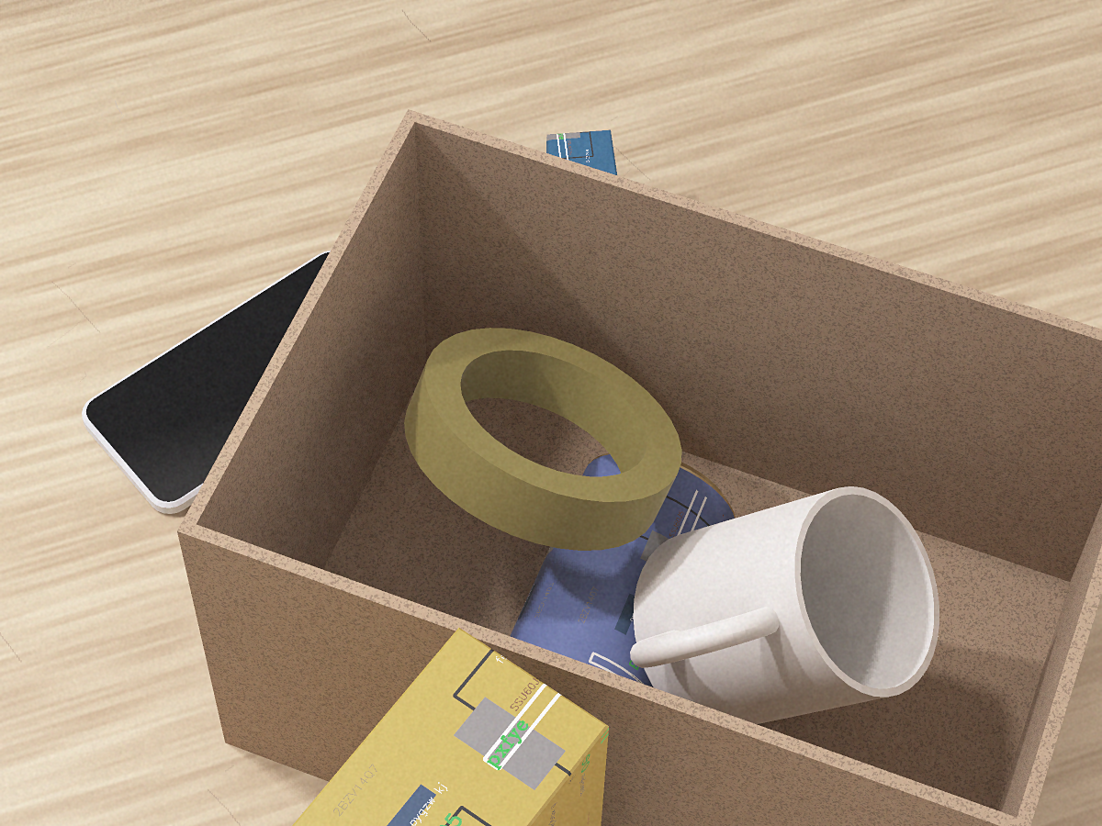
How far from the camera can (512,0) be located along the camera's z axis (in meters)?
1.20

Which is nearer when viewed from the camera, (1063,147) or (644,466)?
(644,466)

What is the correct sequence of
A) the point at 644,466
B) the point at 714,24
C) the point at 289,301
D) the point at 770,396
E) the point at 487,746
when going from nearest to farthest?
the point at 487,746 → the point at 644,466 → the point at 770,396 → the point at 289,301 → the point at 714,24

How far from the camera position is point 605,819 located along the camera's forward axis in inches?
35.52

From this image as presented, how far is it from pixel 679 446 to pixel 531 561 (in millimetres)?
108

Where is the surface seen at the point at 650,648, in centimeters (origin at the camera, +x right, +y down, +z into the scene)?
(3.5, 8.4, 87.7)

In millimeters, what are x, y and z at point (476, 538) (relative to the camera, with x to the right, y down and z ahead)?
(-31, 53, 1033)

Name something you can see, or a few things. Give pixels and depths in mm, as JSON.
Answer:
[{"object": "mug", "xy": [767, 617], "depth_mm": 875}]

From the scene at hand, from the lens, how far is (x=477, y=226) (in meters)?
0.98

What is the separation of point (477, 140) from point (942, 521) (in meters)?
0.26

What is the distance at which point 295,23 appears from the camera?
3.898 feet

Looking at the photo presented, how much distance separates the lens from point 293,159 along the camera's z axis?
45.02 inches

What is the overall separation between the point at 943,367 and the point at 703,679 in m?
0.15

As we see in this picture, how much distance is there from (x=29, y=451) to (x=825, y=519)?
0.35 metres

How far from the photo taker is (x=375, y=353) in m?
0.99

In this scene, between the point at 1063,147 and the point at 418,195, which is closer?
the point at 418,195

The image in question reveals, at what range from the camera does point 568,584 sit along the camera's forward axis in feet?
3.12

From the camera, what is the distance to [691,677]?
36.18 inches
